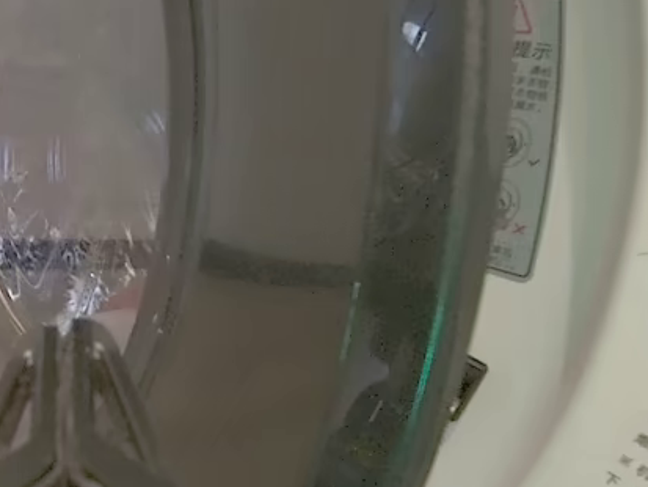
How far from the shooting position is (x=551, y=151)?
0.777ft

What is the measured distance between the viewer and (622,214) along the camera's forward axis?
0.726 feet

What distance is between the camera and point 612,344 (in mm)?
226

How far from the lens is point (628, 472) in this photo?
9.07 inches

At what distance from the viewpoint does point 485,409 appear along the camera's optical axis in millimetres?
258

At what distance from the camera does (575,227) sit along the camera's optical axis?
233 mm

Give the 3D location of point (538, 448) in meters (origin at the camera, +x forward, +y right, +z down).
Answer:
(0.240, 0.055, 0.056)

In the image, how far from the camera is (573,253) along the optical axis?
23.4 cm

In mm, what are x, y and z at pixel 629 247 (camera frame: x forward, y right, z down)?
(221, 71, 1)

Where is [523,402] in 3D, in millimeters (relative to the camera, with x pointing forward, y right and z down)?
(248, 53, 45)

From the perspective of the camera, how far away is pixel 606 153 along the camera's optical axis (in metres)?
0.22

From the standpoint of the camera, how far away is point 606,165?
22.4cm
